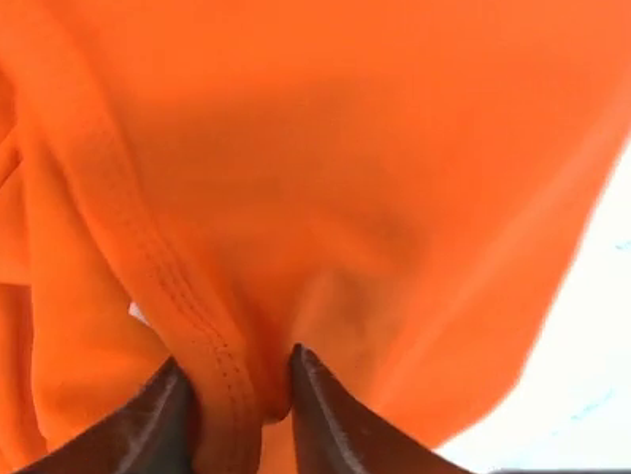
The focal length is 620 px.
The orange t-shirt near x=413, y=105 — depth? 16.0 centimetres
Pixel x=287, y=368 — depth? 15.1 centimetres
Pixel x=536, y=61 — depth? 17.1 centimetres
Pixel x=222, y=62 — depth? 13.6 centimetres
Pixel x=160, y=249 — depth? 13.2 centimetres
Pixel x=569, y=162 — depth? 18.5 centimetres
